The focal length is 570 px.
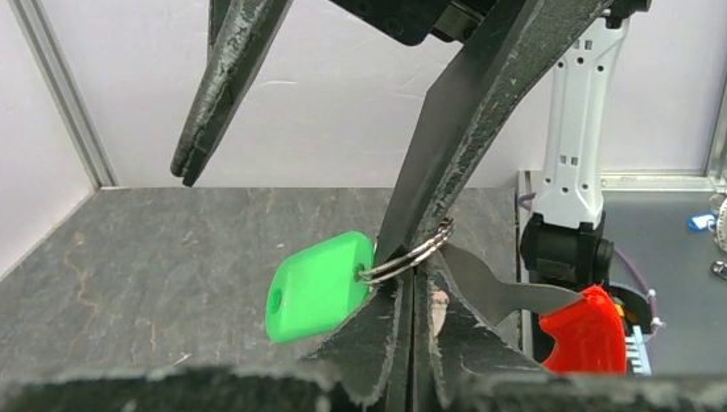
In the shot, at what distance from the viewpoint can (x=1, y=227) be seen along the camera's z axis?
2.873 feet

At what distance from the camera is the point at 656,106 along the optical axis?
30.59 inches

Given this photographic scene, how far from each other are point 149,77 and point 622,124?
732 millimetres

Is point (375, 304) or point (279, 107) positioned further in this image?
point (279, 107)

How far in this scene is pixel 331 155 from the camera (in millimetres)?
945

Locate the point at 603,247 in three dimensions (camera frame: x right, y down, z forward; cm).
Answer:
(23.4, 4.1, 53.4)

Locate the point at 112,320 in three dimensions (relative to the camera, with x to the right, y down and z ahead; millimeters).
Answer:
(-305, 140, 739)

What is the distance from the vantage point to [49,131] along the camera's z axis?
95.5 cm

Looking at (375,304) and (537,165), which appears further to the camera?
(537,165)

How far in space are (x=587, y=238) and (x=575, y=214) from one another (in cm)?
2.5

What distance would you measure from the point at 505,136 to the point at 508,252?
0.205 meters

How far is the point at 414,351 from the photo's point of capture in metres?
0.086

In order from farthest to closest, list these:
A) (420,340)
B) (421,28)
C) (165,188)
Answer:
1. (165,188)
2. (421,28)
3. (420,340)

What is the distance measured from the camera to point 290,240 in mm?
824

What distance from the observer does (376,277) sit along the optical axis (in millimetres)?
124

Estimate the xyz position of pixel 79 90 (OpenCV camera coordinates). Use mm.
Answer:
(-459, -189, 974)

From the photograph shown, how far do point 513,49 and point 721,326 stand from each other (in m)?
0.618

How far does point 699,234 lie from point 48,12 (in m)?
0.995

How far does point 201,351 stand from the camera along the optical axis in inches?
26.58

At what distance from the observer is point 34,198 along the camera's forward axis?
0.933m

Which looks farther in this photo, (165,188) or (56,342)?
(165,188)

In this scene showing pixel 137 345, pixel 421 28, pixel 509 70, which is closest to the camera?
pixel 509 70

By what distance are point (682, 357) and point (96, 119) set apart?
939 millimetres
